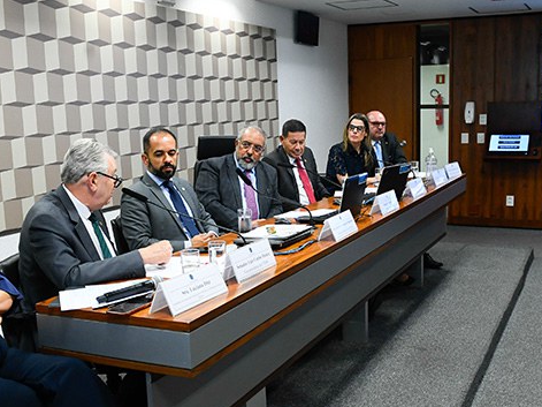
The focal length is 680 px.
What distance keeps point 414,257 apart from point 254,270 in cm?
236

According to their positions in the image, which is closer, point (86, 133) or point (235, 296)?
point (235, 296)

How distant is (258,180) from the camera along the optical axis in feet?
13.6

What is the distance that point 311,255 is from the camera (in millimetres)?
2767

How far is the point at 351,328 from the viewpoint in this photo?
381 cm

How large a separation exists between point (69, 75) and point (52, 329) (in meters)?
2.36

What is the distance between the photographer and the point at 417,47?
775 cm

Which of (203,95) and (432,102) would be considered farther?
(432,102)

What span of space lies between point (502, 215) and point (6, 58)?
18.6 ft

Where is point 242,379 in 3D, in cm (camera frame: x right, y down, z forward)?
(-10, 64, 245)

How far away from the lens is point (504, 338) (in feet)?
12.7

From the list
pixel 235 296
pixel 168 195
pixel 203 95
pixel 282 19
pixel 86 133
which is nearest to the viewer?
pixel 235 296

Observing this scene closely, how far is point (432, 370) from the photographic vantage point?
3.32 metres

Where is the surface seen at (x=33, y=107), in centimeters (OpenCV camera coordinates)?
(-134, -54, 394)

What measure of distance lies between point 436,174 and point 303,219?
191 centimetres

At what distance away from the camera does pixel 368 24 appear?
7.96 m

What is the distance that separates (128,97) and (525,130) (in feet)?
15.0

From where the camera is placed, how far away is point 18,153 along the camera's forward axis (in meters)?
3.87

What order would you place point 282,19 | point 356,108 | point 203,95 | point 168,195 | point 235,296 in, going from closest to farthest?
point 235,296
point 168,195
point 203,95
point 282,19
point 356,108

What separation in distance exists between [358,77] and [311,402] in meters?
5.68

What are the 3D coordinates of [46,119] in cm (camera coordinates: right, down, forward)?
(-130, -49, 403)

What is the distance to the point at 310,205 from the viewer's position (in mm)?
4165

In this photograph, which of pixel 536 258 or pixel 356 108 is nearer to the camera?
pixel 536 258
